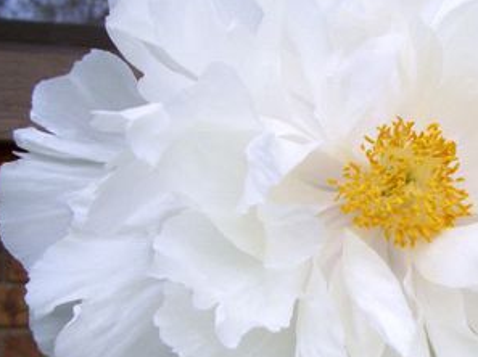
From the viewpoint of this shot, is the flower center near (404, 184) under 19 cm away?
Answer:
no
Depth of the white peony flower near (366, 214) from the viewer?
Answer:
40.1 cm
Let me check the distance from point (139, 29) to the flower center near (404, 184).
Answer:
8.3 cm
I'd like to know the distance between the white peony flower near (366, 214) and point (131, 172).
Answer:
6.8 cm
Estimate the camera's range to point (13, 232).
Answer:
39.7 cm
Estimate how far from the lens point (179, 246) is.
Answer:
36.8 cm
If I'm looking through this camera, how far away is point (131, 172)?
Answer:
37.0 cm
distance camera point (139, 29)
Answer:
38.2 cm
